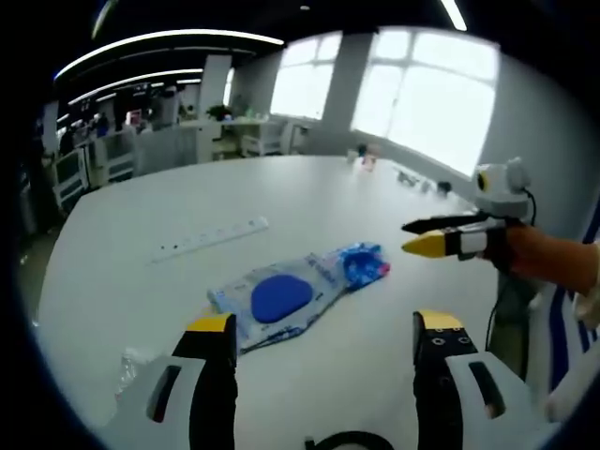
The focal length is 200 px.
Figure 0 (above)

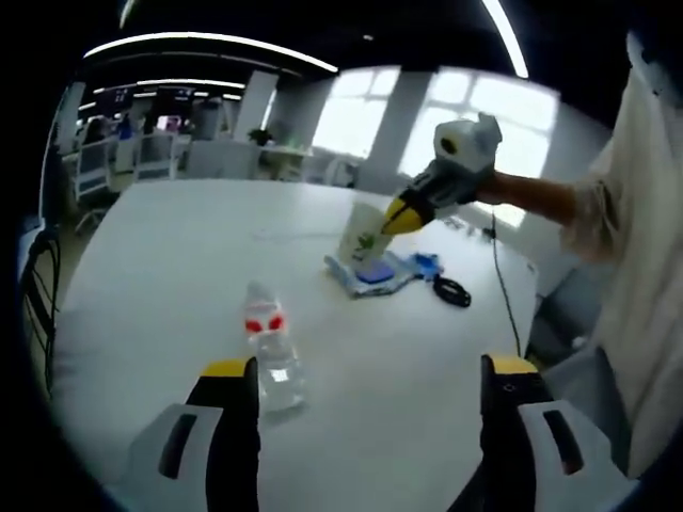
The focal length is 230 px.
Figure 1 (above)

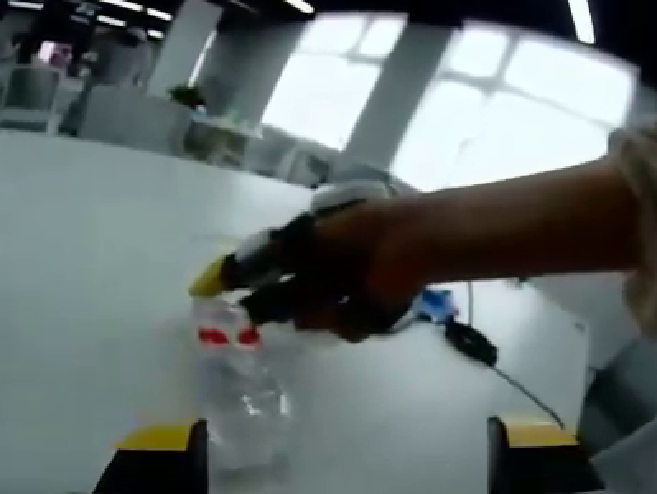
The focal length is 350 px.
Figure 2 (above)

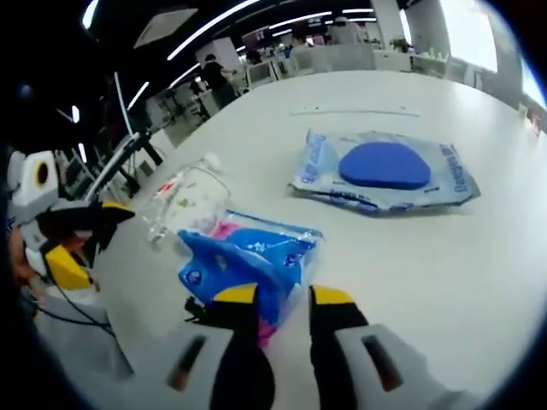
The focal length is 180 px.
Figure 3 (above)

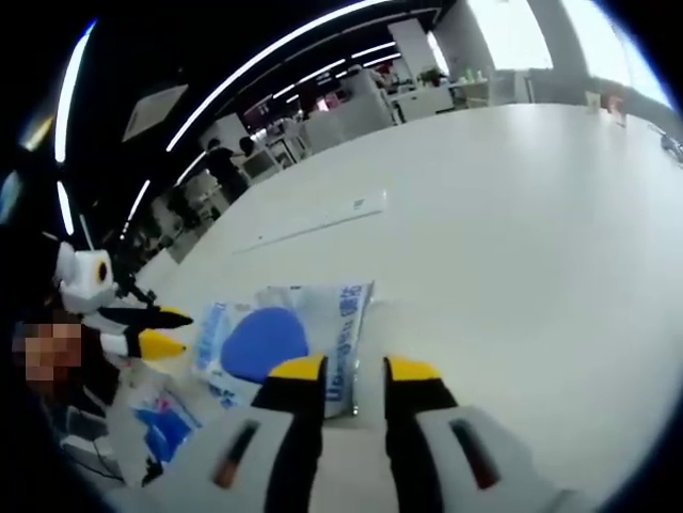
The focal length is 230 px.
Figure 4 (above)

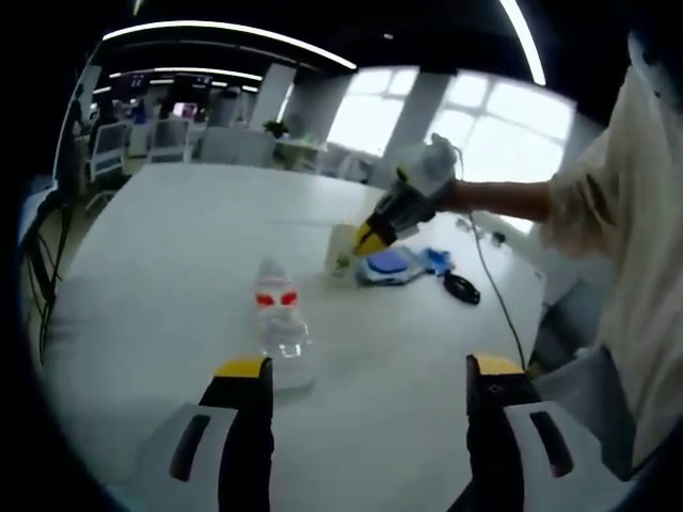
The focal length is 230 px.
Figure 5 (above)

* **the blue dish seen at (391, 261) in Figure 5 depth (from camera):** 48.9 cm
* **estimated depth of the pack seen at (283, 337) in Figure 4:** 17.4 cm
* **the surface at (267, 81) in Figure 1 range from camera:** 378.5 cm
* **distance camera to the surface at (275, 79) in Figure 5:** 378.1 cm
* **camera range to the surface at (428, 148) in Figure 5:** 24.0 cm
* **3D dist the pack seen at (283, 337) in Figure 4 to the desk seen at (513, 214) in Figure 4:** 24.6 cm
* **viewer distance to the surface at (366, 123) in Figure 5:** 338.5 cm
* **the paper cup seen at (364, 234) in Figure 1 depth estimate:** 28.1 cm
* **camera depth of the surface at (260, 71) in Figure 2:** 470.1 cm
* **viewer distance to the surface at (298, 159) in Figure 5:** 304.6 cm
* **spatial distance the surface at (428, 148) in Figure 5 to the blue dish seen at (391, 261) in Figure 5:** 28.4 cm
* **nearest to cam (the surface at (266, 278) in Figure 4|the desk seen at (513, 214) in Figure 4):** The desk seen at (513, 214) in Figure 4
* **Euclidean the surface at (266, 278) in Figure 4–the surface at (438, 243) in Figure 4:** 21.5 cm
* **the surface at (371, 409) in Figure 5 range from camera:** 20.1 cm
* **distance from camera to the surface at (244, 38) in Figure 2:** 520.2 cm
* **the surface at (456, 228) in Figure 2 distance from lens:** 18.3 cm
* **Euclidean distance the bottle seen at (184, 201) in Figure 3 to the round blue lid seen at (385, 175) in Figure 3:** 22.2 cm
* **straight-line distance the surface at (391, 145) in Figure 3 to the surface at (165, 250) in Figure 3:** 34.5 cm
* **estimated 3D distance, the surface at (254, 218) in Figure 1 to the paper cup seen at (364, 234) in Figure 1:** 42.0 cm
